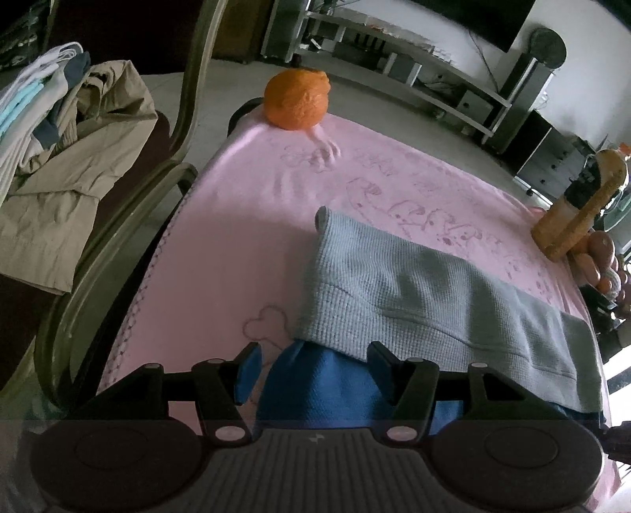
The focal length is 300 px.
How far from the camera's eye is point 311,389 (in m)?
0.166

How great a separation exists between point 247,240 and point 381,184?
0.215m

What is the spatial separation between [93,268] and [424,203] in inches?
15.47

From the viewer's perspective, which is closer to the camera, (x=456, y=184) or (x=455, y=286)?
(x=455, y=286)

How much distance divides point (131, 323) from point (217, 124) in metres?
1.180

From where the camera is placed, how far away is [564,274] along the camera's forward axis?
1.431 feet

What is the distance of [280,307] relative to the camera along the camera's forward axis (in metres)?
0.226

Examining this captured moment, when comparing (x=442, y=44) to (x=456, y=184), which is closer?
(x=456, y=184)

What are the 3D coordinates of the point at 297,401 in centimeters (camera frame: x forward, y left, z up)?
(16.3, 1.2, -7.3)

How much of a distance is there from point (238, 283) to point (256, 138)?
0.762ft

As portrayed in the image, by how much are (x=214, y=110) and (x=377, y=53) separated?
51.42 inches

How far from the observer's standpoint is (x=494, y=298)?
0.812ft

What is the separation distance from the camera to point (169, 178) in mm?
263

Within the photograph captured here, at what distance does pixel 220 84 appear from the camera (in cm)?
134.2

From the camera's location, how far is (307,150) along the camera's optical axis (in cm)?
37.5

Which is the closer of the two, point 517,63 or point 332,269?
point 332,269

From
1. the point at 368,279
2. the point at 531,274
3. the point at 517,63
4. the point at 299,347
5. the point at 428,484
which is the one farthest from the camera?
the point at 517,63

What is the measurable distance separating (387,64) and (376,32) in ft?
0.847

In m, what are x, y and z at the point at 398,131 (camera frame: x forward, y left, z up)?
(1.543, -0.476, 0.867)

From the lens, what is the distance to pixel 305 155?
0.365 m

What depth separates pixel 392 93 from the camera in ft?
6.169

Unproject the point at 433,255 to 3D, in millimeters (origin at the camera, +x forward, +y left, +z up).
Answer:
(261, -108, 21)

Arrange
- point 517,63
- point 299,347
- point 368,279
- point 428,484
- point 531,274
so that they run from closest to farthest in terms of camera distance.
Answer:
point 428,484 < point 299,347 < point 368,279 < point 531,274 < point 517,63
